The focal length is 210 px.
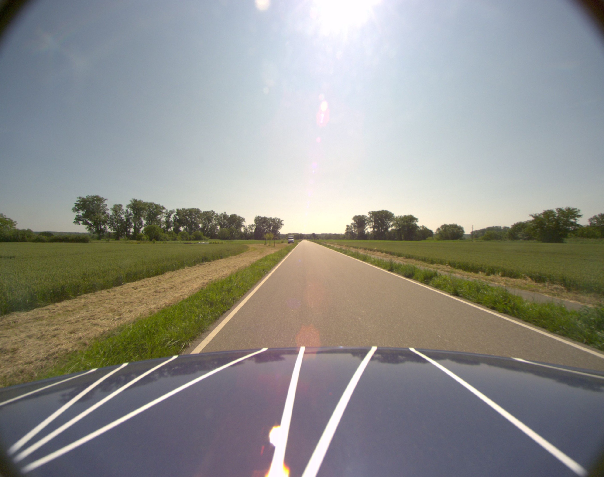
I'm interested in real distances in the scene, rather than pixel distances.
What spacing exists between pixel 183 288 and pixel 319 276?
575cm

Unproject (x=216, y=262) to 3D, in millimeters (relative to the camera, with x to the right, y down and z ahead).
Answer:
(-7548, 1878, 18504)

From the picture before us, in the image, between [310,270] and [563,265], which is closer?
[310,270]

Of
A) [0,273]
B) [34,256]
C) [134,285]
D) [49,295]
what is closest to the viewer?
[49,295]

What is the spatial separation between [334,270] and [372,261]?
4655mm

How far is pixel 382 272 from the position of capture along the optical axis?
422 inches

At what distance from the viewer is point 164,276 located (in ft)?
39.1

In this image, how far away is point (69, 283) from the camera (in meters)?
8.24

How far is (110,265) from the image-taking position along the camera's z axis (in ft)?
40.4

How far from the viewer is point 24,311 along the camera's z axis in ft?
20.0

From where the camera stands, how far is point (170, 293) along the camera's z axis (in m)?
7.83

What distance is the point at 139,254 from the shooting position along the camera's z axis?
20.1 meters

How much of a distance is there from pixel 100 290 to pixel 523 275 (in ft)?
58.7

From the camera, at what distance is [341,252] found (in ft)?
81.0

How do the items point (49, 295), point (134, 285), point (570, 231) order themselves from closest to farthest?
point (49, 295) → point (134, 285) → point (570, 231)

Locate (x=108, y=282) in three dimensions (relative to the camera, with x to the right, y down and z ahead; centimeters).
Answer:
(-805, 173, 876)

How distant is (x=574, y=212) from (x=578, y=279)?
349 ft

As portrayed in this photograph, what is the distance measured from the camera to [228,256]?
23.6 metres

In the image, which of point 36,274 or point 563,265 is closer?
point 36,274

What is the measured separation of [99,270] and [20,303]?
191 inches

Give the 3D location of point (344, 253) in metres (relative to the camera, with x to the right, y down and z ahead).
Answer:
(4.40, 1.40, 22.91)

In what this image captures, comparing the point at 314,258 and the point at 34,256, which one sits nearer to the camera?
the point at 314,258

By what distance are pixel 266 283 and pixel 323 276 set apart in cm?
250
